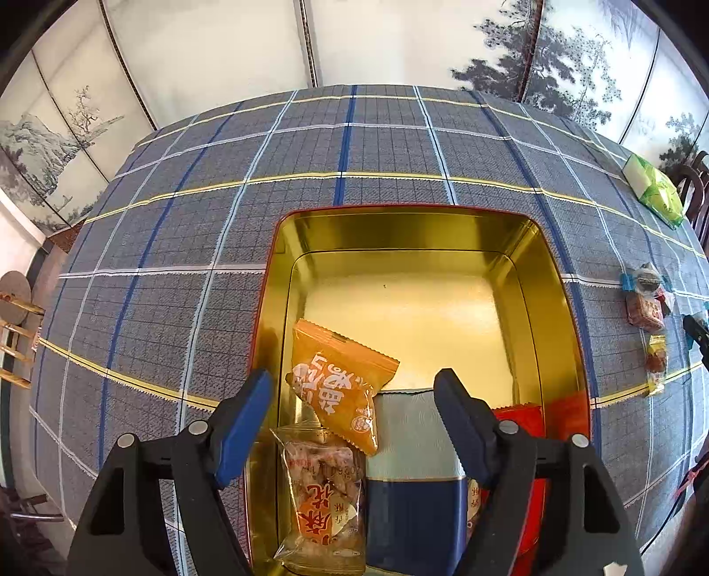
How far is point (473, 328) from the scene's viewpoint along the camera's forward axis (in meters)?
0.173

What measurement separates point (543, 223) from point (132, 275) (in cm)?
41.9

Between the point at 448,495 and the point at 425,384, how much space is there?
0.073 m

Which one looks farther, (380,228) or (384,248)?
(384,248)

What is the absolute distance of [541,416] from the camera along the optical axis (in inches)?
5.14

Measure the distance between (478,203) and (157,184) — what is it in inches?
15.85

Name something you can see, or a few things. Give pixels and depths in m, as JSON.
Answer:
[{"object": "gold tin", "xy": [443, 235], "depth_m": 0.181}, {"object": "blue-and-grey packet", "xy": [414, 479], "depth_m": 0.111}, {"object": "orange snack packet", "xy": [341, 390], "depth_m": 0.125}]

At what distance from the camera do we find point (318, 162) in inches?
10.19

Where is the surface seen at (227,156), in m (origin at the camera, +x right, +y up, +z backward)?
(-0.160, 0.185, -0.286)

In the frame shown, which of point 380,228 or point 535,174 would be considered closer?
point 380,228

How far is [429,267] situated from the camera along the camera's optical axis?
7.63 inches

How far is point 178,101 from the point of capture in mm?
467

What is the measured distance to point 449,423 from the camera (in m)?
0.089

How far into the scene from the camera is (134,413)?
156mm

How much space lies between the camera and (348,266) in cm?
19.8

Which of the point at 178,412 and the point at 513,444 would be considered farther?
the point at 178,412

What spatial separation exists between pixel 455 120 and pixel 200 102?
63.5cm

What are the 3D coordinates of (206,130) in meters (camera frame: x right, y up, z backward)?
(-0.242, 0.284, -0.339)
